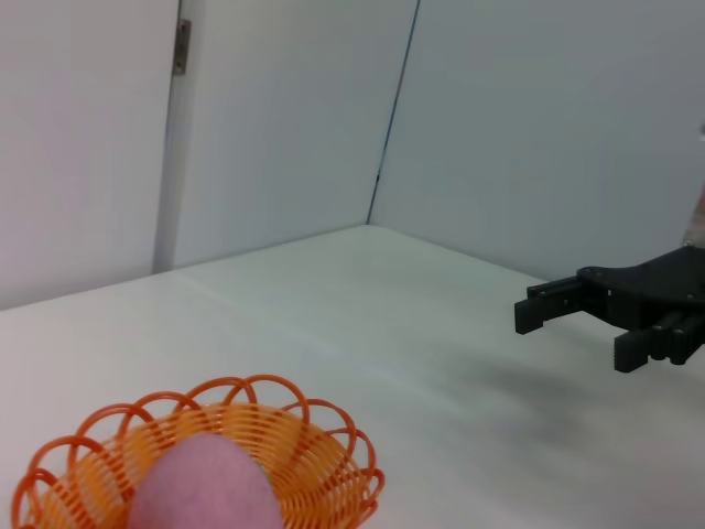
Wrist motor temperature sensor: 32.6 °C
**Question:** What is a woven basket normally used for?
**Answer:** Holding or carrying items.

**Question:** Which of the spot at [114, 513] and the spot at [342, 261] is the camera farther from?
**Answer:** spot at [342, 261]

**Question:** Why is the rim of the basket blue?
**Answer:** The rim is orange, not blue.

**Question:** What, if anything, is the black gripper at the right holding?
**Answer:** The black gripper is not holding anything.

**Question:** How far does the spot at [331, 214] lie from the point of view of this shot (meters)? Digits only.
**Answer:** 0.873

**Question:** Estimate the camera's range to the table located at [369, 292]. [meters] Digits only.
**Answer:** 0.701

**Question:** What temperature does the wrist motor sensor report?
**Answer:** 32.6 °C

